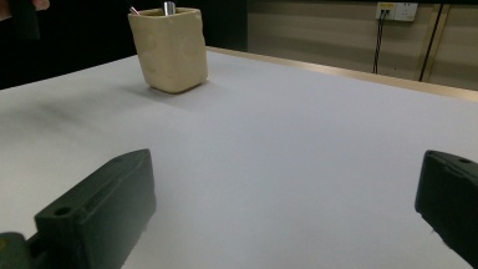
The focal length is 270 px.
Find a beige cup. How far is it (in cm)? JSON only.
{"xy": [169, 40], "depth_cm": 36.0}
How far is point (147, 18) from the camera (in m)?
0.343
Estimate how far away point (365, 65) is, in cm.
143.2
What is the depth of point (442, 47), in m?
1.229
